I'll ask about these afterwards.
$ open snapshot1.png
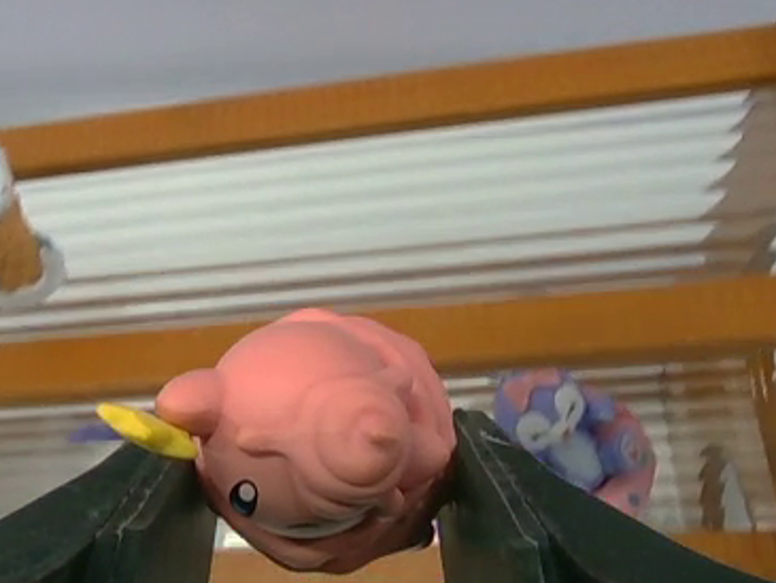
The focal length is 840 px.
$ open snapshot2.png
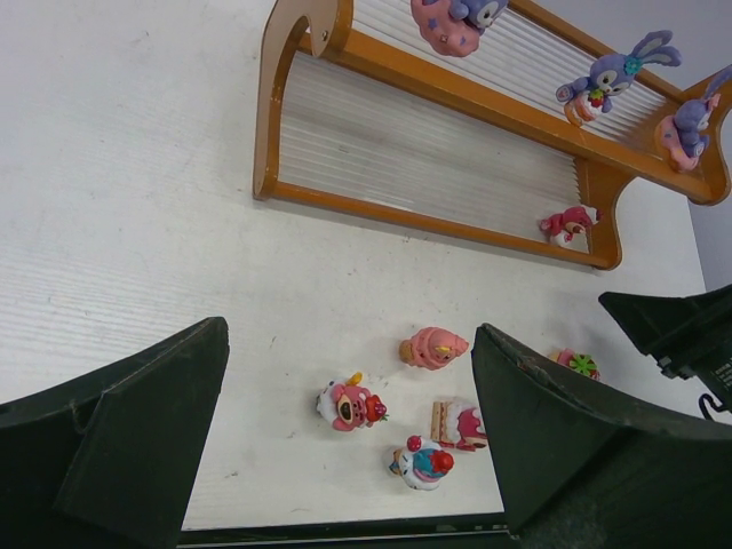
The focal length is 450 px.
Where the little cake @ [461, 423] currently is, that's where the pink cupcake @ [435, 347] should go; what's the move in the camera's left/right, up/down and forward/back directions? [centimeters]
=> 2.9cm to the right, 7.4cm down and 2.9cm forward
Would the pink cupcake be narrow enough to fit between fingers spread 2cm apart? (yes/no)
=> No
